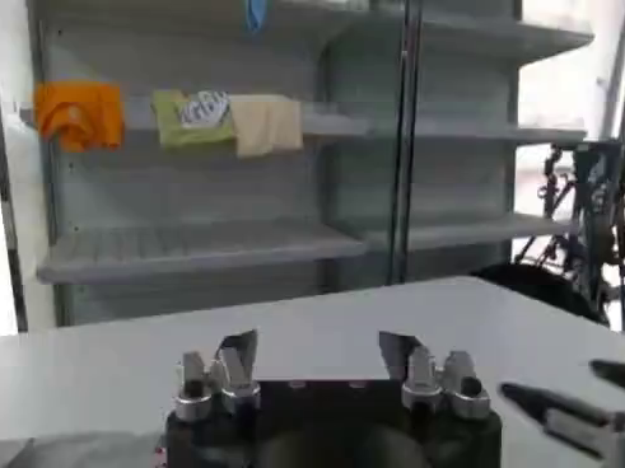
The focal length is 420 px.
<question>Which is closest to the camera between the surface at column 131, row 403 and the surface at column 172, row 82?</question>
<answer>surface at column 131, row 403</answer>
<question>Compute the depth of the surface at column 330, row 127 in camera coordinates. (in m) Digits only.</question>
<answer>1.22</answer>
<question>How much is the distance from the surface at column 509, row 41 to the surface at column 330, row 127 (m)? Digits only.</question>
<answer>0.88</answer>
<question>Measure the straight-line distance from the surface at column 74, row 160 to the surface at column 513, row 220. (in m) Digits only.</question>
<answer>1.64</answer>
